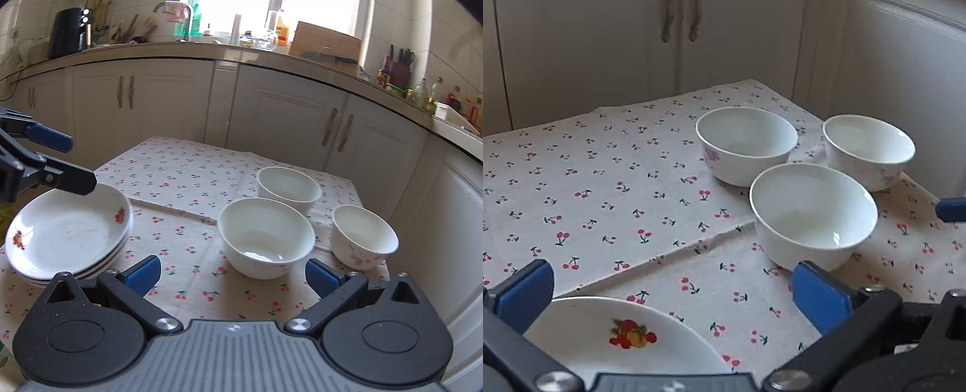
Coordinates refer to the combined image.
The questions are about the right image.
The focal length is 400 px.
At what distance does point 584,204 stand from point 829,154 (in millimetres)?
263

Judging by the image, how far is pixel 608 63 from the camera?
754 millimetres

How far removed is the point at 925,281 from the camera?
1.090ft

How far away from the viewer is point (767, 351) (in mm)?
270

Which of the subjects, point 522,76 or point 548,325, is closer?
point 548,325

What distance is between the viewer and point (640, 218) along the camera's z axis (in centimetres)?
37.4

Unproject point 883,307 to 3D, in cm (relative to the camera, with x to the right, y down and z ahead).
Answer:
(4.2, 2.9, 9.6)

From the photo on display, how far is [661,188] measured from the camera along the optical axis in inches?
16.23

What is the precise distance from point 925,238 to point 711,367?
273mm

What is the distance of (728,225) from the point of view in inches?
14.84

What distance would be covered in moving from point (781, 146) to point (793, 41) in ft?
2.233

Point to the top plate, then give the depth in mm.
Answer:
(625, 339), 238 mm

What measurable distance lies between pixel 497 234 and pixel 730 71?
0.735m

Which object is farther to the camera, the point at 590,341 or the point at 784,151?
the point at 784,151

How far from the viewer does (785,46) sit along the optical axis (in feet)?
3.283

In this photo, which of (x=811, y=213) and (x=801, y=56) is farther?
(x=801, y=56)

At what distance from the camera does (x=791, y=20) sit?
960mm

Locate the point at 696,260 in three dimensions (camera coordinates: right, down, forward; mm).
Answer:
(-24, 55, 336)

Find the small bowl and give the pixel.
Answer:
(868, 157)
